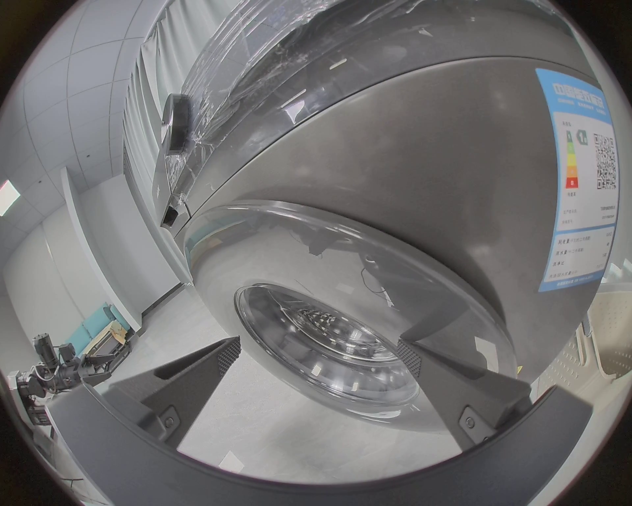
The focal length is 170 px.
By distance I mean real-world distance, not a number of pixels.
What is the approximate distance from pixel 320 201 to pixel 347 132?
1.26 inches

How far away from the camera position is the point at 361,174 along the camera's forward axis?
0.063 meters

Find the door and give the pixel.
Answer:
(329, 342)

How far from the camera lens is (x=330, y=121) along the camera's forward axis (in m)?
0.056

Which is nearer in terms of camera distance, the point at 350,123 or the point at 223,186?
the point at 350,123

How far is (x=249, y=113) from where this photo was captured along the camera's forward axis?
0.214 feet

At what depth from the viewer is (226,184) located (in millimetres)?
97

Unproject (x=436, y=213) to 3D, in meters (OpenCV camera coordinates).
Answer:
(0.047, -0.015, 0.057)

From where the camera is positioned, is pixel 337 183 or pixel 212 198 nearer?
pixel 337 183

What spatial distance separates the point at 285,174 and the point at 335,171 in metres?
0.025

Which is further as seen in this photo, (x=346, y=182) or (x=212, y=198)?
(x=212, y=198)

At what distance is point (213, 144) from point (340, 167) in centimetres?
8.1

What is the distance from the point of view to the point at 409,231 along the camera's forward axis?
0.066 metres

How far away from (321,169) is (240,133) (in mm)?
49

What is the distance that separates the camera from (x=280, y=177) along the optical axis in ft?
0.257

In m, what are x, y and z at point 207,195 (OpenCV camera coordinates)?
(-0.084, -0.044, 0.113)

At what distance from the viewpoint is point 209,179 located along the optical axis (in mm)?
102

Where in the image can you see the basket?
(613,328)

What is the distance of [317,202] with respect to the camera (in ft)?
0.257
